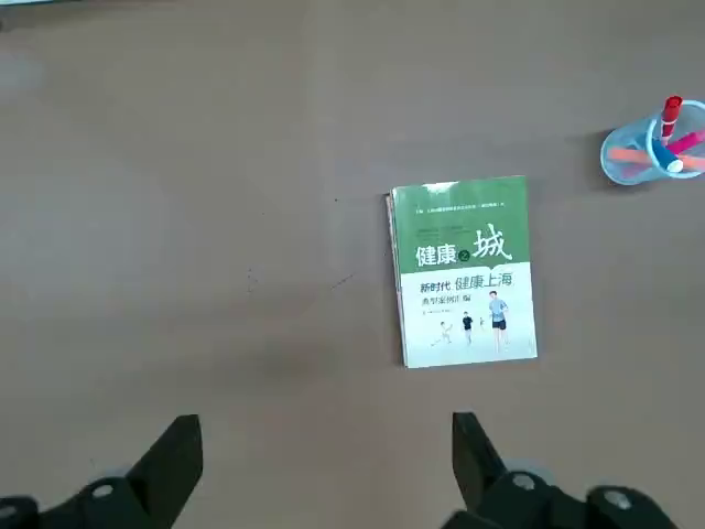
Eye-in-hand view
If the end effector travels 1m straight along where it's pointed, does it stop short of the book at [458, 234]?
no
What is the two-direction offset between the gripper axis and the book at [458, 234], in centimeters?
14.3cm to the right, 5.0cm up
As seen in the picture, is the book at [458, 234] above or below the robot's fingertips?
above
